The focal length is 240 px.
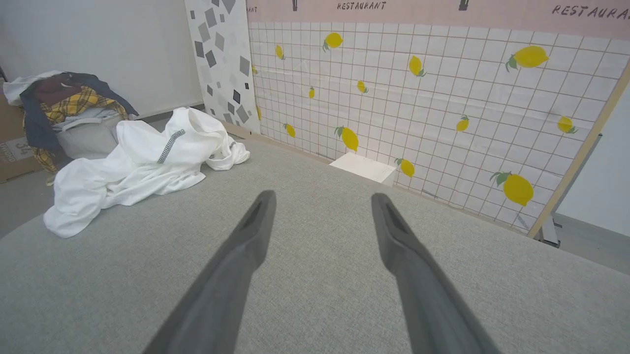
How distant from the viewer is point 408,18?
28.43 inches

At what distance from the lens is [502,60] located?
625 mm

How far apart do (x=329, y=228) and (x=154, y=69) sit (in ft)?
6.218

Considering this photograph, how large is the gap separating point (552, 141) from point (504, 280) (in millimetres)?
584

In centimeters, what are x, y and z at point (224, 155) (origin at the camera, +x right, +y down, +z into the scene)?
(-17.3, -3.9, 46.2)

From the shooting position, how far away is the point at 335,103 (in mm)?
1003

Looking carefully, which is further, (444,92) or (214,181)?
(444,92)

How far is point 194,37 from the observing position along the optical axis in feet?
4.520

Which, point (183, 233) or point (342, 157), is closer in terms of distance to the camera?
point (183, 233)

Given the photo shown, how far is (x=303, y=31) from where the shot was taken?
3.124ft

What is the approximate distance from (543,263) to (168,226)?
49.2 cm

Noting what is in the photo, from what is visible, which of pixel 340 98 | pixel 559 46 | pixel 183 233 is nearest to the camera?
pixel 183 233

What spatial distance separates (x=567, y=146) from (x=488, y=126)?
0.625 ft

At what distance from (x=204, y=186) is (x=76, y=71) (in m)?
1.615

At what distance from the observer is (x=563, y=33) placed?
21.01 inches

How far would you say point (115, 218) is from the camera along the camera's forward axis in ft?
1.141

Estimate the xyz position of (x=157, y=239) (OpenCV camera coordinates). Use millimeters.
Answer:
(-205, 82, 311)

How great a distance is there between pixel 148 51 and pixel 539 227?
86.78 inches

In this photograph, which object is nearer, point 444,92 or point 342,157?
point 444,92

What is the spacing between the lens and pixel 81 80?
1.123 metres

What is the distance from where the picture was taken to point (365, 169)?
0.929 metres

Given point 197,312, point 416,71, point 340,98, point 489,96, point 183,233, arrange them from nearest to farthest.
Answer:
point 197,312 → point 183,233 → point 489,96 → point 416,71 → point 340,98

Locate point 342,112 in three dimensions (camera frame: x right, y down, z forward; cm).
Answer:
(11.4, -25.9, 99.7)
